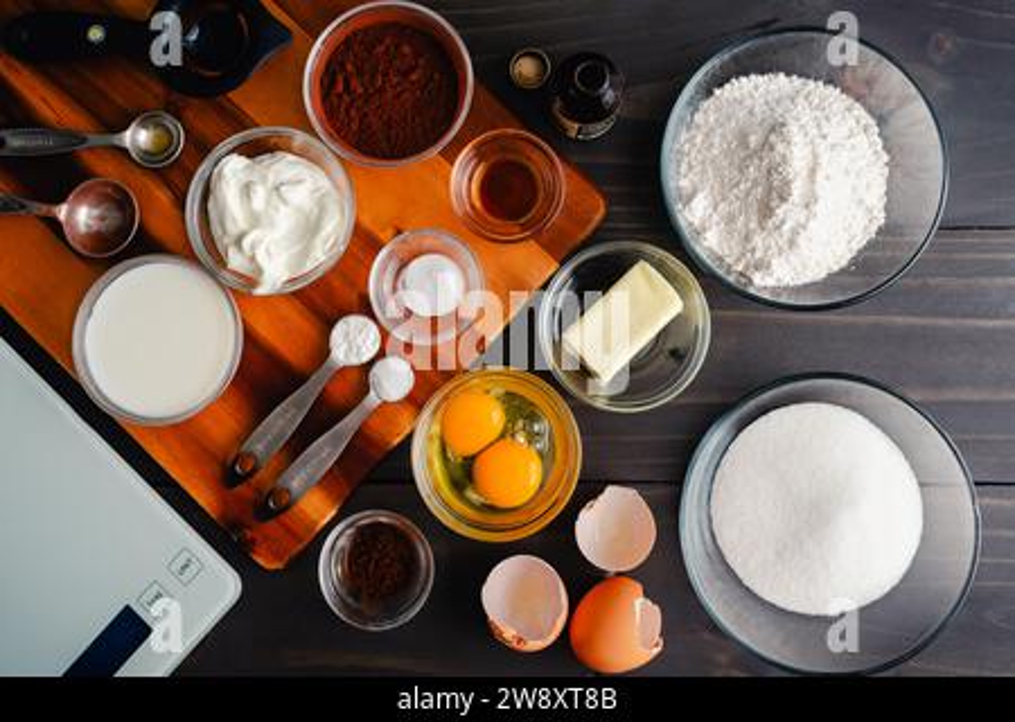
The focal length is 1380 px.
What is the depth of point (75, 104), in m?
0.801
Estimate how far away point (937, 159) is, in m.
0.793
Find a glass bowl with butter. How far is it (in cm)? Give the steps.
Location: (623, 326)
Endpoints: (555, 276), (693, 377)
Apparent size = √((693 - 555)² + (377 - 276)²) = 171 px
Real size ≈ 10.0 cm
Depth = focal length × real size / apparent size = 1380 × 10.0 / 171 = 80.7 cm
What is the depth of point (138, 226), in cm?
80.2
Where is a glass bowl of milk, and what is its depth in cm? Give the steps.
Location: (156, 339)
Endpoints: (100, 404), (213, 278)
Apparent size = √((213 - 100)² + (404 - 278)²) = 169 px
Real size ≈ 9.7 cm
Depth = focal length × real size / apparent size = 1380 × 9.7 / 169 = 79.2 cm
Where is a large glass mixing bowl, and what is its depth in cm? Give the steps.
Location: (892, 610)
Endpoints: (700, 599), (971, 483)
Apparent size = √((971 - 700)² + (599 - 483)²) = 295 px
Real size ≈ 17.0 cm
Depth = focal length × real size / apparent size = 1380 × 17.0 / 295 = 79.5 cm
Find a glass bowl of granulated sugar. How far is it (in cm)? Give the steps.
Location: (828, 526)
Endpoints: (729, 411), (930, 641)
Apparent size = √((930 - 729)² + (641 - 411)²) = 305 px
Real size ≈ 17.5 cm
Depth = focal length × real size / apparent size = 1380 × 17.5 / 305 = 79.2 cm
